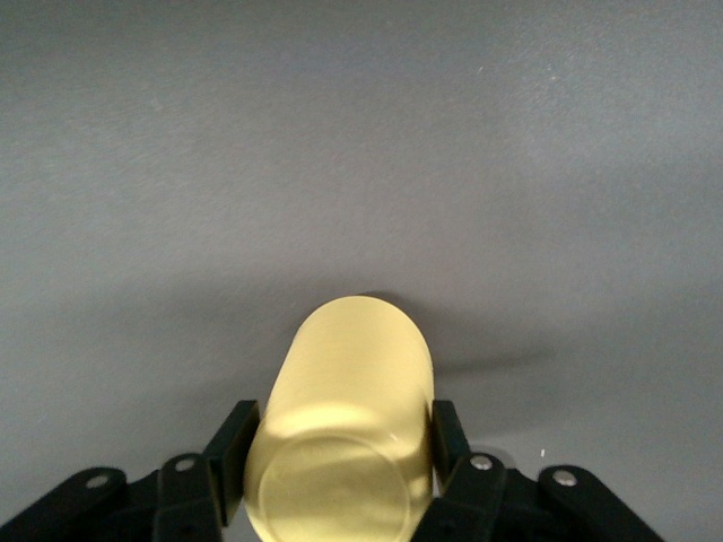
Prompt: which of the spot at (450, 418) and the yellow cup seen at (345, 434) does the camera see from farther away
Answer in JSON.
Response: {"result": "spot at (450, 418)"}

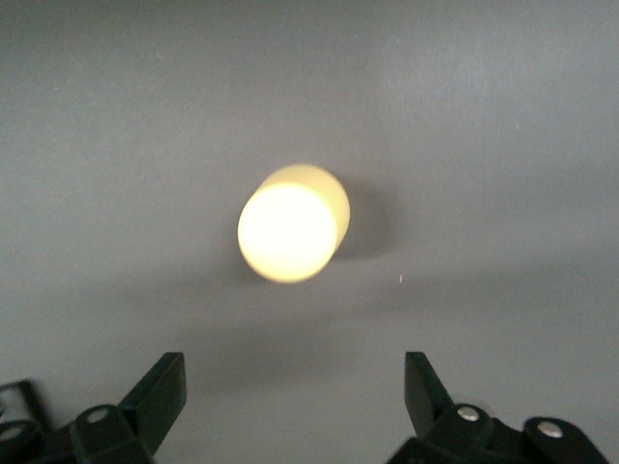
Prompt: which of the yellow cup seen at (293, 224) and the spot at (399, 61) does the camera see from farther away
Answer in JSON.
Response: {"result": "spot at (399, 61)"}

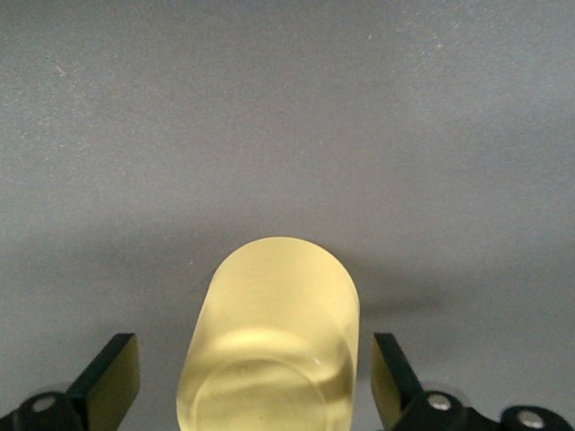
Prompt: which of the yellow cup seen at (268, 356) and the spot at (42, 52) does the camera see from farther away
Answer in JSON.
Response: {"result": "spot at (42, 52)"}

